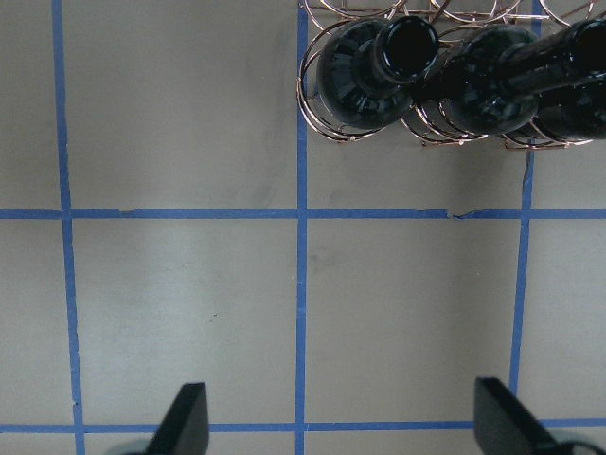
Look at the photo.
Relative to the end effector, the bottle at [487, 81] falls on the right.
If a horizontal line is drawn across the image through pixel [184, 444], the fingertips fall above it.
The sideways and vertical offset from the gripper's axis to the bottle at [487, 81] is 0.104 m right and 0.141 m up.
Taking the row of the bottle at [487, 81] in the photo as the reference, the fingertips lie below it.
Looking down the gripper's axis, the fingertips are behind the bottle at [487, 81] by 0.132 m.
